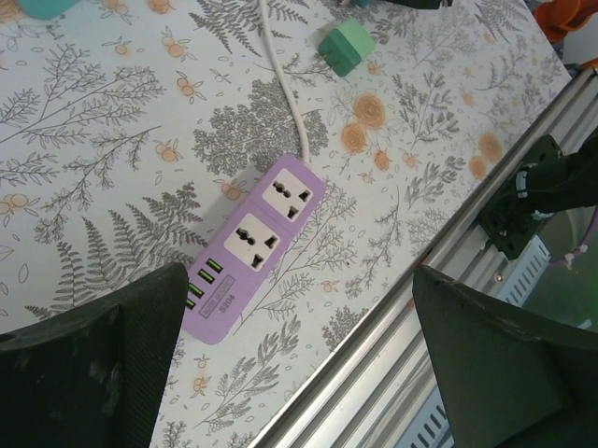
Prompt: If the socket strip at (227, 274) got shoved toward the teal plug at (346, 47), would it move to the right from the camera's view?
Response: yes

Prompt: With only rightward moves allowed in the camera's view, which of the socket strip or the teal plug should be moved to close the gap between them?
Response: the socket strip

